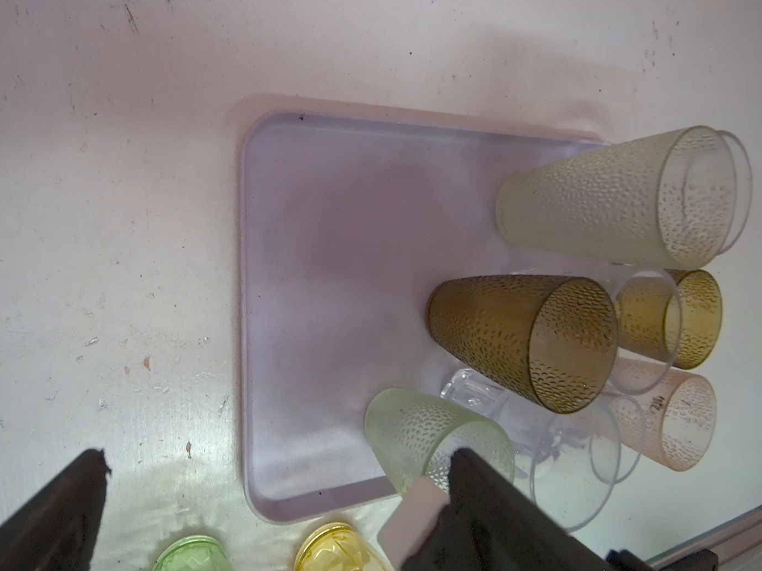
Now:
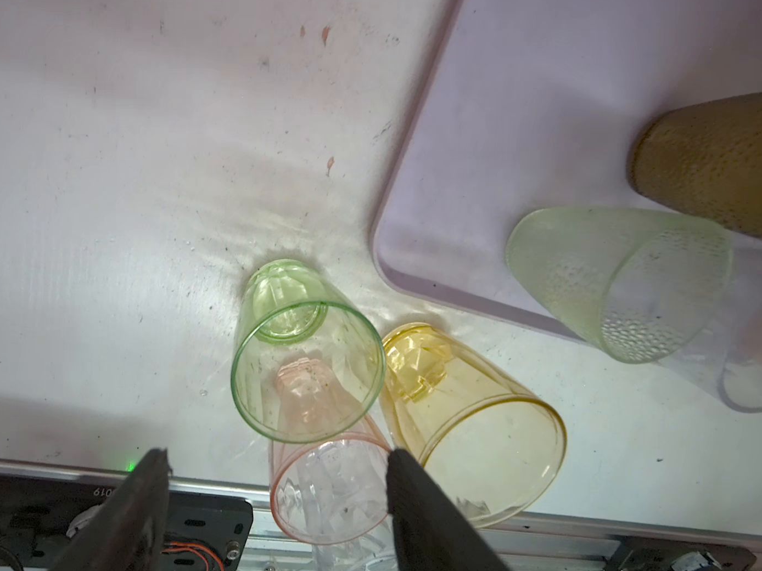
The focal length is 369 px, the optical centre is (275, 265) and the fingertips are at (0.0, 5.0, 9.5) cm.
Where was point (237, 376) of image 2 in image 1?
out of view
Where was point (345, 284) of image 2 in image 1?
[242, 531]
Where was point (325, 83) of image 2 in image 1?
[160, 394]
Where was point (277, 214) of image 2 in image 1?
[156, 509]
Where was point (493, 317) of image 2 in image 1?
[377, 500]
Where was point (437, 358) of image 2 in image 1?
[350, 549]
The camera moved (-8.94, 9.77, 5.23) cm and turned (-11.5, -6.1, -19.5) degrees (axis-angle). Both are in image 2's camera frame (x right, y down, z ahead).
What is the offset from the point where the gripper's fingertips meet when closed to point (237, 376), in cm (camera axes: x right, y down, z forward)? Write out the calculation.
Same point in image 1: out of view, so can't triangulate
Depth by eye ≈ 18.5 cm
Right of the camera ≈ -1.9 cm
Down from the camera ≈ 5.2 cm
Offset = (right, down, depth) - fingertips = (-1.9, 5.2, 18.5) - (0.0, 5.0, 9.5) = (-1.9, 0.2, 9.0) cm
Between the fingers? no
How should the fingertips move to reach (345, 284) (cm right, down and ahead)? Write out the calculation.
Same point in image 1: (242, 531)
Lens distortion: small, but non-square pixels can throw off triangulation
Depth by eye ≈ 24.3 cm
Right of the camera = (x - centre x) × depth / focal length = (345 - 275) × 24.3 / 369 = 4.6 cm
Down from the camera = (y - centre y) × depth / focal length = (284 - 265) × 24.3 / 369 = 1.3 cm
Offset = (right, down, depth) - fingertips = (4.6, 1.3, 24.3) - (0.0, 5.0, 9.5) = (4.6, -3.7, 14.8) cm
Between the fingers? no
